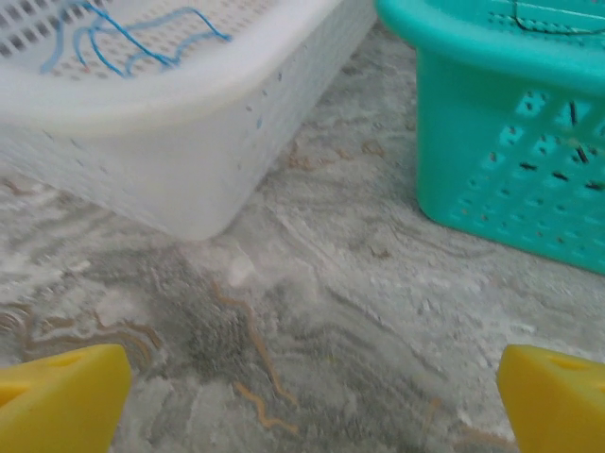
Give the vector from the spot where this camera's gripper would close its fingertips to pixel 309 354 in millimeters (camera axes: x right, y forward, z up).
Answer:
(0, 53, -15)

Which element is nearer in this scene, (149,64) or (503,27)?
(149,64)

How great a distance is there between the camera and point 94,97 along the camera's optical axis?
0.07 metres

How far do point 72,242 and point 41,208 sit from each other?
0.104 feet

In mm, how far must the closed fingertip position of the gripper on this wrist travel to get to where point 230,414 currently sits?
58

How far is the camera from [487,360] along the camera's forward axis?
0.14 meters

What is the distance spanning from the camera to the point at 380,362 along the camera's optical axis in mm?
144

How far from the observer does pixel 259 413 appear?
132 millimetres

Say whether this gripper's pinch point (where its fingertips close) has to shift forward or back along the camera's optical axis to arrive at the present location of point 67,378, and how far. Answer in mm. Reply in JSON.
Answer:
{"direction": "back", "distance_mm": 20}

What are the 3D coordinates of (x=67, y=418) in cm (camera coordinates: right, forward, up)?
(-4.8, 7.3, -3.8)

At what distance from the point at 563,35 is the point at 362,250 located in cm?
28.2

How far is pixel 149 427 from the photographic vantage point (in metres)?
0.13

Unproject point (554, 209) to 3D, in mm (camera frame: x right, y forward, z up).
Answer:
(93, 138, 6)

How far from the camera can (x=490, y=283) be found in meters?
0.17

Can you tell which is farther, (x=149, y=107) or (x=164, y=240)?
(x=164, y=240)

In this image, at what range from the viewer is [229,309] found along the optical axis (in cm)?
15.6

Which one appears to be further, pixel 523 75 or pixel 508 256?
pixel 508 256

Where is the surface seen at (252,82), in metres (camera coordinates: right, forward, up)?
(-0.012, 0.080, 0.031)

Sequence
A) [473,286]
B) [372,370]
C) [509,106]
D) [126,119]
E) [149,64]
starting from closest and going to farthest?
[126,119] → [509,106] → [372,370] → [473,286] → [149,64]

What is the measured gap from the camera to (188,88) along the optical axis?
0.07m

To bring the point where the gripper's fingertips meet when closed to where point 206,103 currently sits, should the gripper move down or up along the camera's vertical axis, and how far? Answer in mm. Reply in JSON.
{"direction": "up", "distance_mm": 60}

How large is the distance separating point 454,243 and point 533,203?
0.149 feet

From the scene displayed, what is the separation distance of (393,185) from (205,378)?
13.2cm

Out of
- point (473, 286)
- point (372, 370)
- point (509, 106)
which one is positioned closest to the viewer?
point (509, 106)

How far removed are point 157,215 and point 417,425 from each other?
0.12 meters

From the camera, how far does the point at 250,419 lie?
131mm

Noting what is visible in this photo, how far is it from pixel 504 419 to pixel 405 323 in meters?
0.05
